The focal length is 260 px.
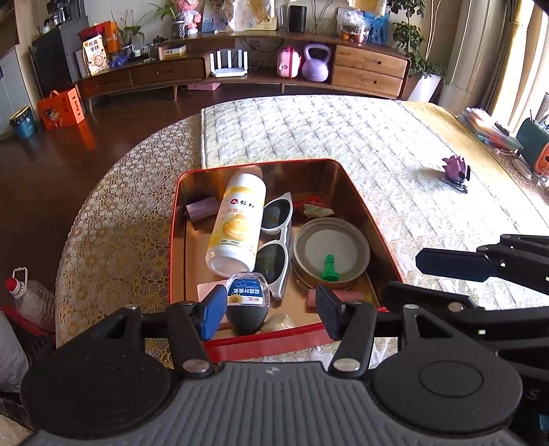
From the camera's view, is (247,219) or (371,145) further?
(371,145)

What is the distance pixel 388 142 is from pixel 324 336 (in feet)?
1.318

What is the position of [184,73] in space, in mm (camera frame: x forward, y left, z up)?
(1451, 590, 1059)

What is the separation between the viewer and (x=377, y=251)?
22.2 cm

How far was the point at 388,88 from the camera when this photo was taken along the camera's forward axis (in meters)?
1.430

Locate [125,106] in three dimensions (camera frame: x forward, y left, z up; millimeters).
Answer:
(1628, 1153, 965)

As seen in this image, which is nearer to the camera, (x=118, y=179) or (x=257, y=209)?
(x=257, y=209)

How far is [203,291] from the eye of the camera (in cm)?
22.3

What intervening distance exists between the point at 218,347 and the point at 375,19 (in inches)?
82.50

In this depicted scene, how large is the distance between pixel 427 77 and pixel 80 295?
1.996m

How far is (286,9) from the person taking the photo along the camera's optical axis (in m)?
1.285

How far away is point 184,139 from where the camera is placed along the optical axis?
42.6cm

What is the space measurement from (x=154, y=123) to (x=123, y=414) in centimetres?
171.9

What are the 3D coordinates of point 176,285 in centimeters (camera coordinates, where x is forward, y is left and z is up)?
(19.9, 7.8, -4.6)

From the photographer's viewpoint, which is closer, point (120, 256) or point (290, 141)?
point (120, 256)

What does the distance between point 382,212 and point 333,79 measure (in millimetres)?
1496

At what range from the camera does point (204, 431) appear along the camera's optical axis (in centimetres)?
3.9

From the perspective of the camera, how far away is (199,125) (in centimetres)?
45.7

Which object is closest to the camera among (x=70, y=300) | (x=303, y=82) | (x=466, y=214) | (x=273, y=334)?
(x=273, y=334)

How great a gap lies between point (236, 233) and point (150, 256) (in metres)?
0.121

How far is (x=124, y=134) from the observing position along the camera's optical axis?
137.1 centimetres

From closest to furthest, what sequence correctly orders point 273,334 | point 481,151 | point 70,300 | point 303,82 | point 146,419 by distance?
point 146,419 → point 273,334 → point 70,300 → point 481,151 → point 303,82

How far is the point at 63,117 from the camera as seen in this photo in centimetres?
145.4
